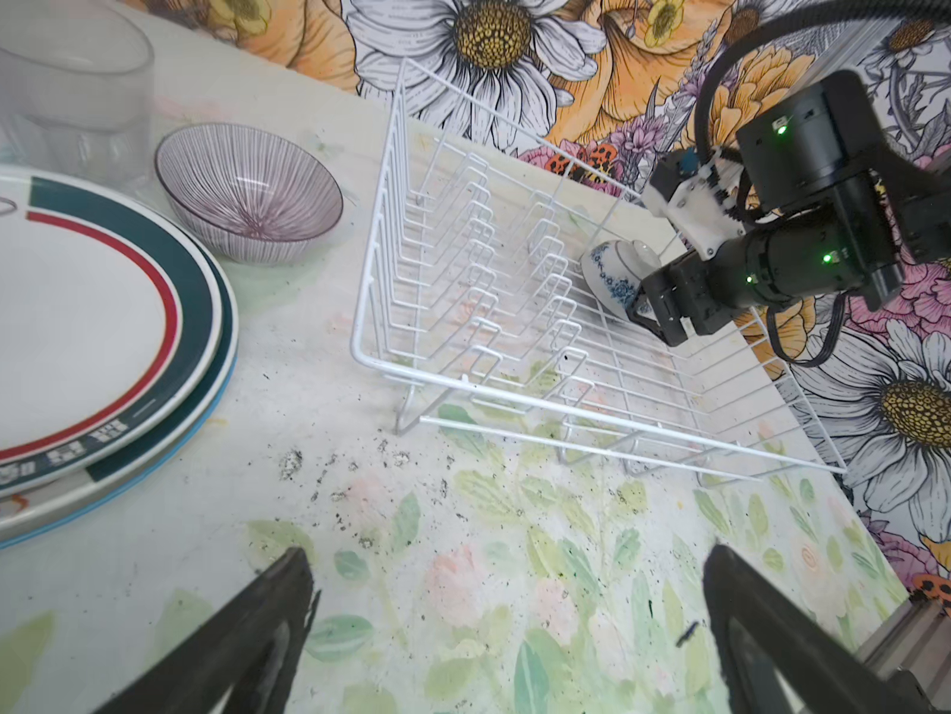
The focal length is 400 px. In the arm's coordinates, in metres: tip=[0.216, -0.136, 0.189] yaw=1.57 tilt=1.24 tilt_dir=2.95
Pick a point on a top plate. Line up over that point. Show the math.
Top plate: pixel (87, 293)
Where the gripper would land: (340, 661)
Error right in the image ≈ -0.182 m
Error up in the image ≈ 0.146 m
Image right, in the arm's axes = (cos(yaw), sin(yaw)) = (cos(1.57), sin(1.57)) = (0.001, 1.000)
Image up, in the arm's axes = (-sin(yaw), cos(yaw)) = (-1.000, 0.001)
Move = error right * image right + error up * image up = -0.182 * (0.001, 1.000) + 0.146 * (-1.000, 0.001) = (-0.146, -0.182) m
Target = tip + move = (0.216, -0.136) + (-0.146, -0.182) = (0.070, -0.318) m
Distance to move = sqrt((-0.146)^2 + (-0.182)^2) = 0.233 m
Already lined up (within 0.02 m)? 0.233 >= 0.02, so no
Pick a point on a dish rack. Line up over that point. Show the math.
Dish rack: pixel (483, 323)
Where the gripper would land: (340, 661)
Error right in the image ≈ 0.066 m
Error up in the image ≈ 0.251 m
Image right, in the arm's axes = (cos(yaw), sin(yaw)) = (cos(1.57), sin(1.57)) = (0.001, 1.000)
Image up, in the arm's axes = (-sin(yaw), cos(yaw)) = (-1.000, 0.001)
Move = error right * image right + error up * image up = 0.066 * (0.001, 1.000) + 0.251 * (-1.000, 0.001) = (-0.251, 0.066) m
Target = tip + move = (0.216, -0.136) + (-0.251, 0.066) = (-0.035, -0.070) m
Distance to move = sqrt((-0.251)^2 + 0.066^2) = 0.260 m
Already lined up (within 0.02 m)? 0.260 >= 0.02, so no
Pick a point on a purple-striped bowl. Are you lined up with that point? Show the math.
Purple-striped bowl: pixel (253, 194)
Where the gripper would land: (340, 661)
Error right in the image ≈ -0.147 m
Error up in the image ≈ 0.277 m
Image right, in the arm's axes = (cos(yaw), sin(yaw)) = (cos(1.57), sin(1.57)) = (0.001, 1.000)
Image up, in the arm's axes = (-sin(yaw), cos(yaw)) = (-1.000, 0.001)
Move = error right * image right + error up * image up = -0.147 * (0.001, 1.000) + 0.277 * (-1.000, 0.001) = (-0.277, -0.147) m
Target = tip + move = (0.216, -0.136) + (-0.277, -0.147) = (-0.061, -0.283) m
Distance to move = sqrt((-0.277)^2 + (-0.147)^2) = 0.314 m
Lined up (within 0.02 m)? 0.314 >= 0.02, so no
